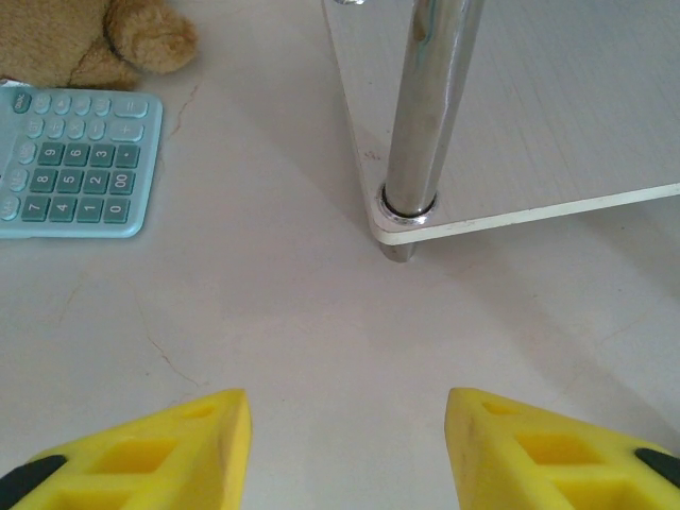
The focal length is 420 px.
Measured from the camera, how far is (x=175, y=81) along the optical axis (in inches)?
13.14

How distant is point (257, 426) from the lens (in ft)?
0.777

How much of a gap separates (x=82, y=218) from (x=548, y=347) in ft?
0.998

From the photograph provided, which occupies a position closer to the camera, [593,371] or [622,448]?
[622,448]

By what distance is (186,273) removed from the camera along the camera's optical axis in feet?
0.896

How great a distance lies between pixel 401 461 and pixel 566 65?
24.3cm

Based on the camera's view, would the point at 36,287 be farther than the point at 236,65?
No

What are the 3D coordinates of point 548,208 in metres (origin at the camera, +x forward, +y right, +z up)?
(0.209, 0.105, 0.023)

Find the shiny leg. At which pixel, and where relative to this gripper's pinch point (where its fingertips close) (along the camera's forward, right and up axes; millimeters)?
[425,118], offset (70, 32, 88)

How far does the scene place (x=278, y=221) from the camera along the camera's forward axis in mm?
284

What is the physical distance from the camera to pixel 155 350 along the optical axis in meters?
0.256

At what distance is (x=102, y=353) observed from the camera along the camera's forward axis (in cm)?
25.6

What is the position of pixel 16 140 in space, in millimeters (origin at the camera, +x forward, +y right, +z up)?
(291, -228, 80)

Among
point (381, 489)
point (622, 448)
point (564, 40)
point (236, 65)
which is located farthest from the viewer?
point (236, 65)

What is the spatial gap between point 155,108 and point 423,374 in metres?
0.267

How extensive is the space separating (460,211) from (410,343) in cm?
8.7

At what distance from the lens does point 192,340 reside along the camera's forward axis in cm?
25.7

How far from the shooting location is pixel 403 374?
244 mm
